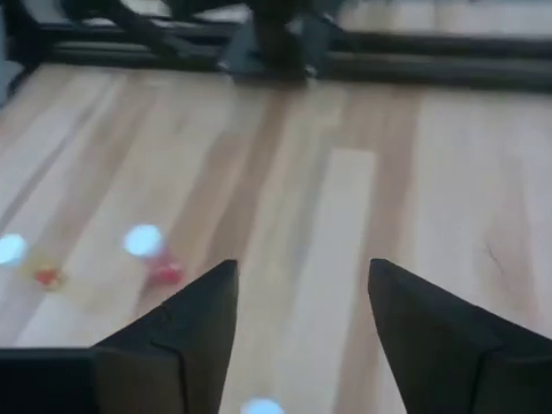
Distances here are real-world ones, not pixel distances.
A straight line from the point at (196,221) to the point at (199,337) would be 12 inches long.
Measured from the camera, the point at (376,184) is 14 inches away.
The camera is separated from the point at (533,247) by 12 inches.
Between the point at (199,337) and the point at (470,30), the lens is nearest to the point at (199,337).
